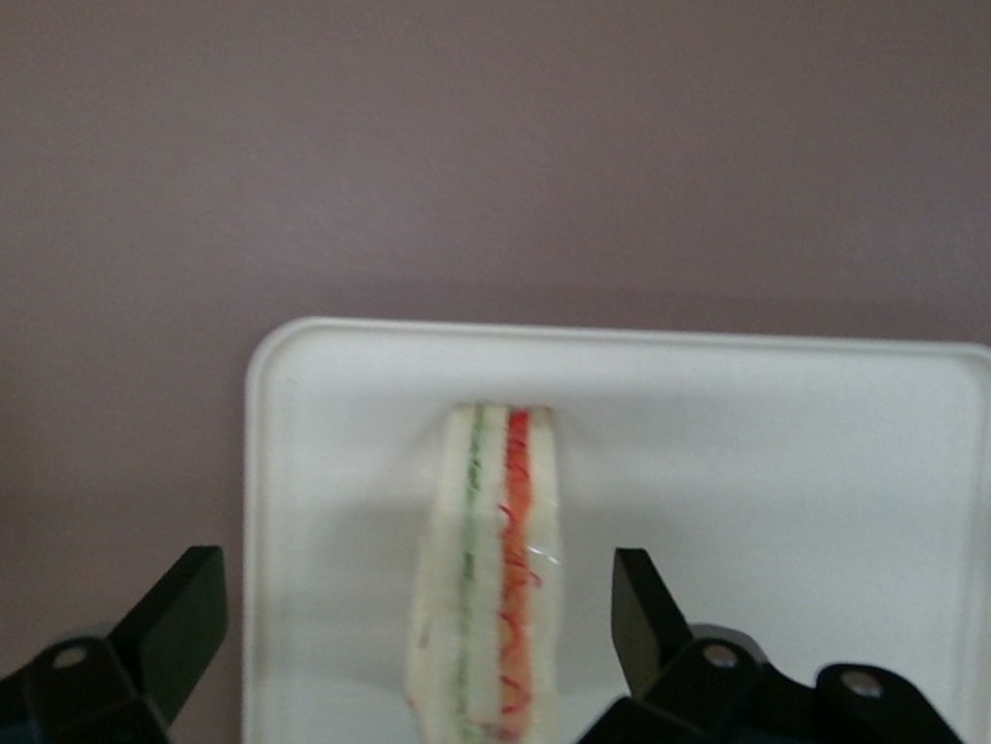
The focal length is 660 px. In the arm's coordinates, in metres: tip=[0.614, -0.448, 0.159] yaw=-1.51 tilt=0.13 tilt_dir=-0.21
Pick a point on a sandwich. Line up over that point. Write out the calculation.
Sandwich: at (492, 581)
Spot straight below the gripper: (435, 438)
Error right in the picture ≈ 0.023 m
Error up in the picture ≈ -0.044 m
Picture right, in the arm's axes = (cos(yaw), sin(yaw)) = (cos(-1.51), sin(-1.51)) = (0.061, -0.998)
Picture up, in the arm's axes = (-sin(yaw), cos(yaw)) = (0.998, 0.061)
Move = error right · picture right + error up · picture up = 0.023 · (0.061, -0.998) + (-0.044) · (0.998, 0.061) = (-0.043, -0.026) m
Goal = tip + move = (0.614, -0.448) + (-0.043, -0.026) = (0.571, -0.474) m
Distance to move = √((-0.043)² + (-0.026)²) = 0.050 m
Lined up before moving (within 0.02 m)? 0.050 ≥ 0.02, so no
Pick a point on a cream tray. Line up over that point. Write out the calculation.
Cream tray: at (774, 439)
Spot straight below the gripper: (435, 438)
Error right in the picture ≈ 0.168 m
Error up in the picture ≈ -0.002 m
Picture right, in the arm's axes = (cos(yaw), sin(yaw)) = (cos(-1.51), sin(-1.51)) = (0.061, -0.998)
Picture up, in the arm's axes = (-sin(yaw), cos(yaw)) = (0.998, 0.061)
Move = error right · picture right + error up · picture up = 0.168 · (0.061, -0.998) + (-0.002) · (0.998, 0.061) = (0.008, -0.168) m
Goal = tip + move = (0.614, -0.448) + (0.008, -0.168) = (0.622, -0.616) m
Distance to move = √(0.008² + (-0.168)²) = 0.168 m
Lined up before moving (within 0.02 m)? 0.168 ≥ 0.02, so no
